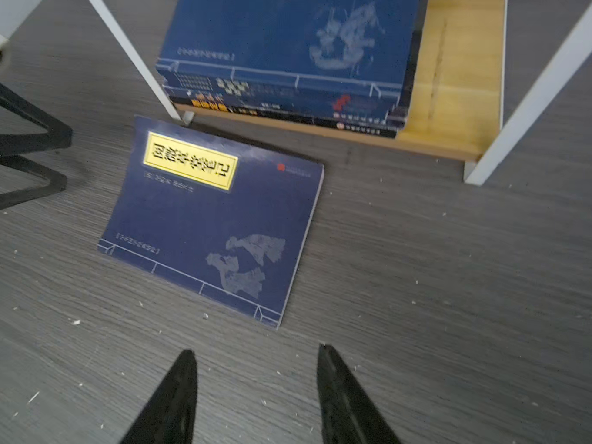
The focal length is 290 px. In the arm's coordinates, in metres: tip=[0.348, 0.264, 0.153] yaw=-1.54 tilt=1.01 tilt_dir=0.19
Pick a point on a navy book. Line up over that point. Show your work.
Navy book: pixel (211, 219)
Where the gripper would land: (301, 366)
Offset right in the image: about -0.069 m
Offset up in the image: about 0.109 m
Image right, in the arm's axes = (cos(yaw), sin(yaw)) = (cos(-1.54), sin(-1.54)) = (0.031, -1.000)
Image up, in the arm's axes = (-sin(yaw), cos(yaw)) = (1.000, 0.031)
Move = offset right * image right + offset up * image up = -0.069 * (0.031, -1.000) + 0.109 * (1.000, 0.031) = (0.107, 0.072) m
New position = tip + move = (0.348, 0.264) + (0.107, 0.072) = (0.455, 0.336) m
Distance to move = sqrt(0.107^2 + 0.072^2) = 0.129 m
Lined up already (within 0.02 m)? 0.129 >= 0.02, so no
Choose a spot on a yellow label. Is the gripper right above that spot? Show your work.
Yellow label: pixel (208, 166)
Where the gripper would land: (301, 366)
Offset right in the image: about -0.071 m
Offset up in the image: about 0.155 m
Image right, in the arm's axes = (cos(yaw), sin(yaw)) = (cos(-1.54), sin(-1.54)) = (0.031, -1.000)
Image up, in the arm's axes = (-sin(yaw), cos(yaw)) = (1.000, 0.031)
Move = offset right * image right + offset up * image up = -0.071 * (0.031, -1.000) + 0.155 * (1.000, 0.031) = (0.153, 0.076) m
New position = tip + move = (0.348, 0.264) + (0.153, 0.076) = (0.501, 0.340) m
Distance to move = sqrt(0.153^2 + 0.076^2) = 0.171 m
Lined up (within 0.02 m)? 0.171 >= 0.02, so no
